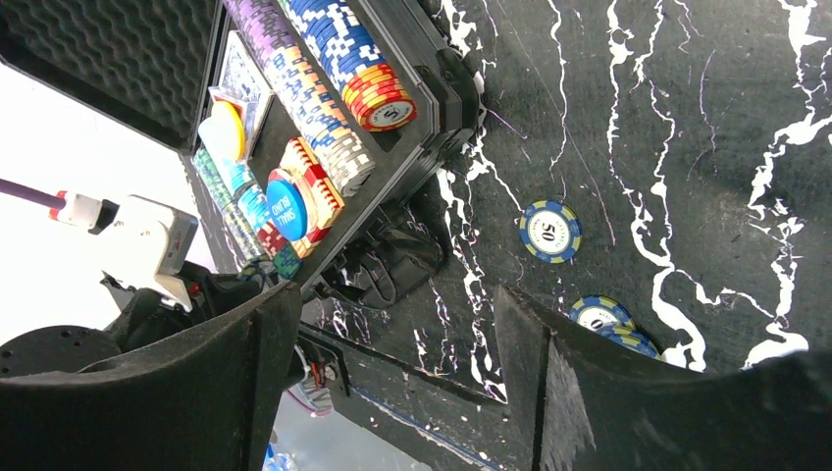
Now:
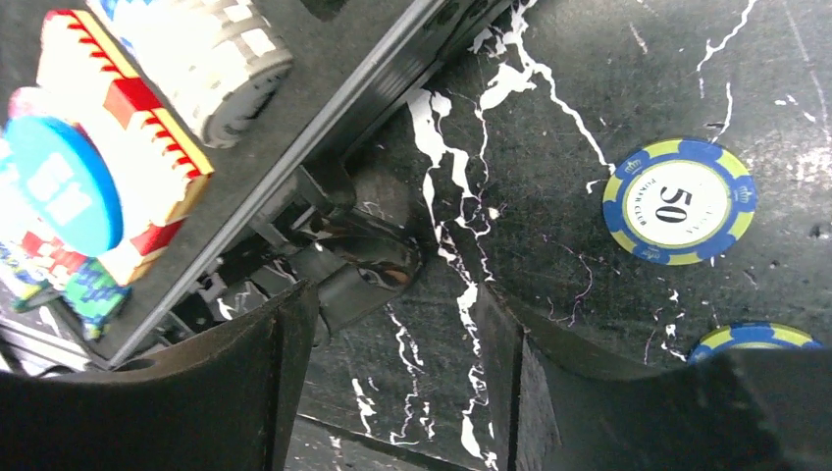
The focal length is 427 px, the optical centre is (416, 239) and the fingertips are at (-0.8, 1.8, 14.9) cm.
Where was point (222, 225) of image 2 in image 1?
[346, 230]
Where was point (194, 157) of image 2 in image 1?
[337, 199]
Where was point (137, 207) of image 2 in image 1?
[312, 220]
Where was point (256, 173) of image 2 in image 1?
[361, 207]
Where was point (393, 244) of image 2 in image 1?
[427, 245]
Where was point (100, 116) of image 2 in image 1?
[303, 180]
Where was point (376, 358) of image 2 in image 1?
[426, 315]
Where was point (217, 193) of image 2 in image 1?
[345, 215]
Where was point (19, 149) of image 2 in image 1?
[270, 194]
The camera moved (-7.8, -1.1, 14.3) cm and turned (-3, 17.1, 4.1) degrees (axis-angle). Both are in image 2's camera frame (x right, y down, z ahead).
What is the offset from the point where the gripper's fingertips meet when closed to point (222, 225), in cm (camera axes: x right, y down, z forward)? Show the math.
Same point in image 1: (346, 230)
Lens distortion: small, but the point shifts too little to triangulate reliably
Depth ≈ 14.9 cm
Right of the camera = (x − centre x) × depth / focal length = (222 − 416) × 14.9 / 427 = -6.8 cm
Down from the camera = (y − centre y) × depth / focal length = (225 − 239) × 14.9 / 427 = -0.5 cm
From the fingertips = (right, down, depth) − fingertips = (-6.8, -0.5, 14.9) − (-0.8, 1.8, 14.9) = (-6.0, -2.3, 0.0) cm
If I closed now, would that point be between the fingertips? no
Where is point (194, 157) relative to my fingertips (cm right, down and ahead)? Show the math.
Same point in image 1: (337, 199)
Lens distortion: small
Corrected for the turn = (337, 199) rotated by (3, -17.1, -4.1) degrees = (188, 182)
Shift in y = 182 − 157 = 25 px
Pixels from centre = 182 − 239 = -57 px
Depth = (focal length × move down − pixels from centre × move ahead) / shift = (427 × (-1.1) − (-57) × 14.3) / 25 = (-469.7 − (-815.1)) / 25 = 345.4 / 25 = 13.8 cm
Right of the camera = (x − centre x) × depth / focal length = (194 − 416) × 13.8 / 427 = -7.2 cm
Down from the camera = (y − centre y) × depth / focal length = (157 − 239) × 13.8 / 427 = -2.7 cm
From the fingertips = (right, down, depth) − fingertips = (-7.2, -2.7, 13.8) − (-0.8, 1.8, 14.9) = (-6.4, -4.5, -1.1) cm
If I closed now, would that point be between the fingertips? no
